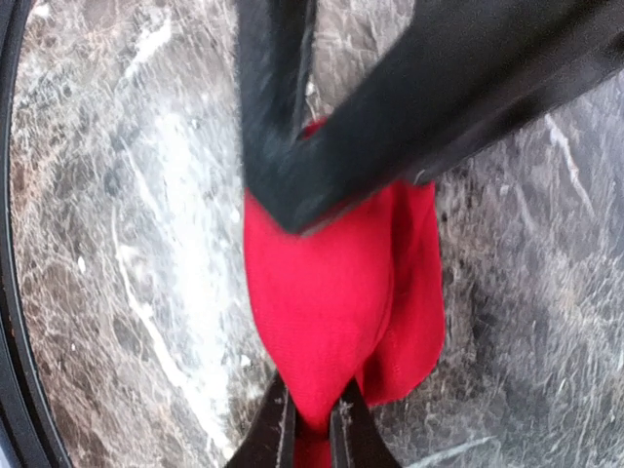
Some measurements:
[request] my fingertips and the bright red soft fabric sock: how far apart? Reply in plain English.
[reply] The bright red soft fabric sock lies roughly 0.024 m from the fingertips.
